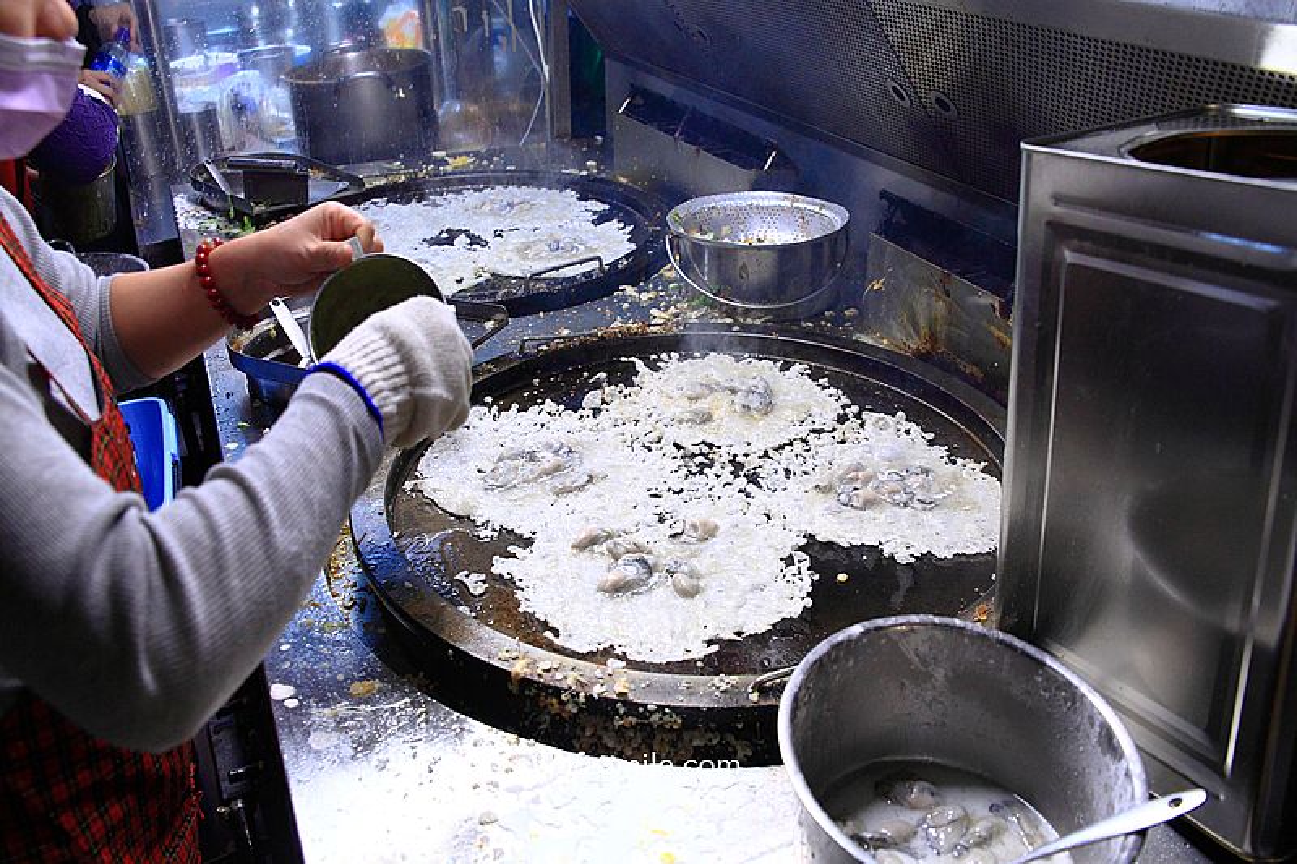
- How far does the red beaded bracelet at [214, 290] extend at its longest?
- Along its longest axis, the red beaded bracelet at [214, 290] measures 8 centimeters.
- How long do you think the metal strainer basket at [759, 250] is?
- The estimate for the length of the metal strainer basket at [759, 250] is 21 centimeters.
- Which is closer to where the photo was taken from, the metal strainer basket at [759, 250] or the white knit glove at [410, 368]?
- When the metal strainer basket at [759, 250] and the white knit glove at [410, 368] are compared by distance to the camera, the closer is the white knit glove.
- Which is closer to where the photo was taken from, the red beaded bracelet at [214, 290] or the blue plastic container at [154, 448]?
- Of the red beaded bracelet at [214, 290] and the blue plastic container at [154, 448], nearest the camera position is the red beaded bracelet.
